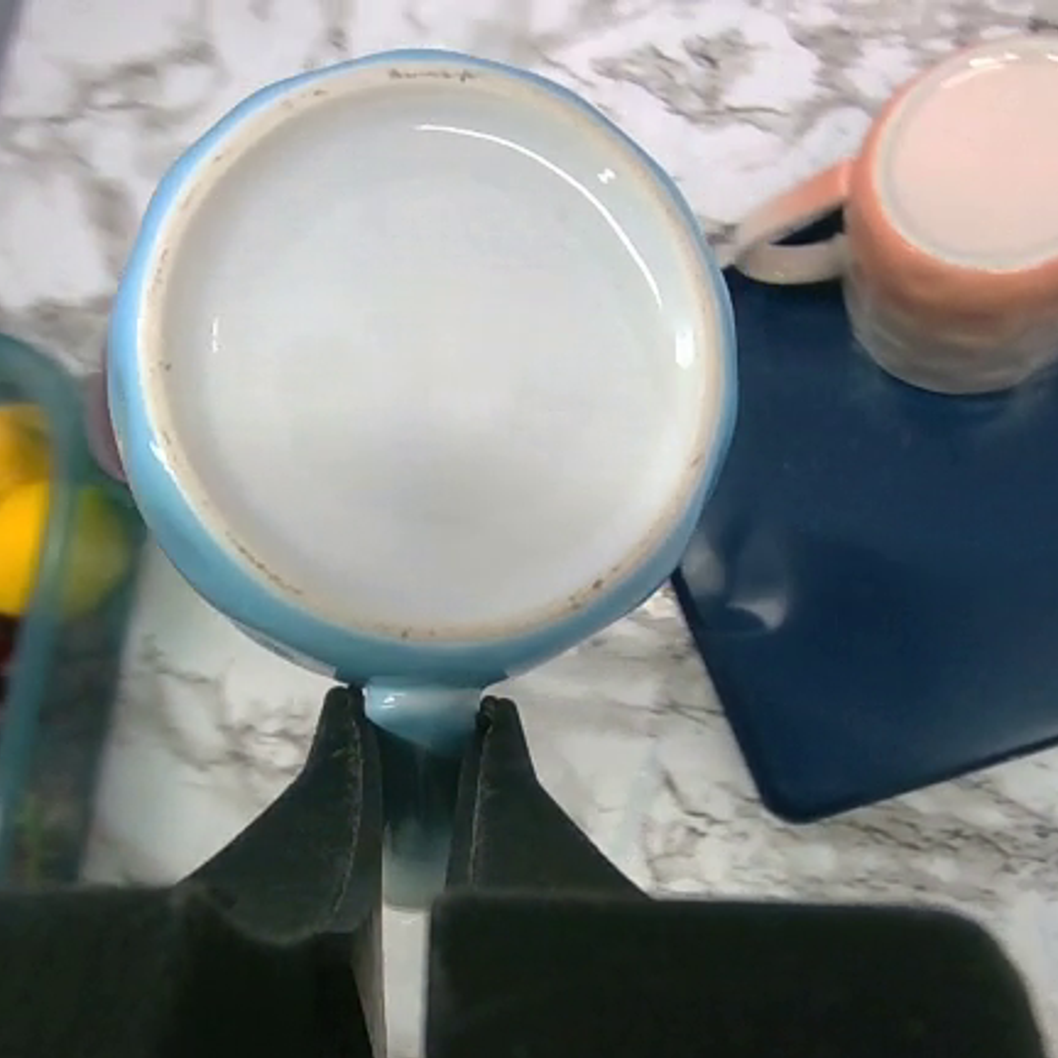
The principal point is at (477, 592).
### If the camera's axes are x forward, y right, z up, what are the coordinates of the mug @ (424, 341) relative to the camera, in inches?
(4.6, -0.2, 1.2)

